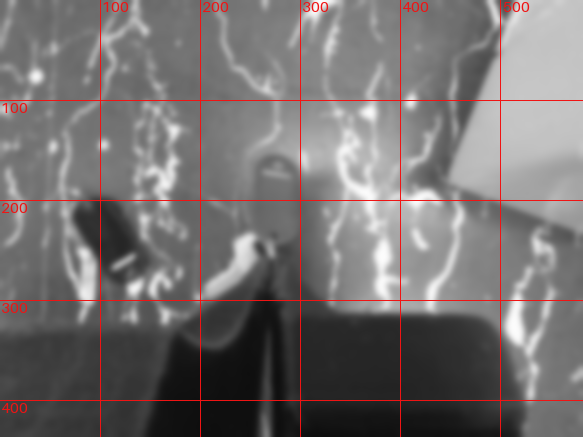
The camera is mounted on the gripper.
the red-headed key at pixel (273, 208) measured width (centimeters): 2.1
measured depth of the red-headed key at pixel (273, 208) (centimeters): 15.0
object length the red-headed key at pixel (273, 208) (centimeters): 3.7
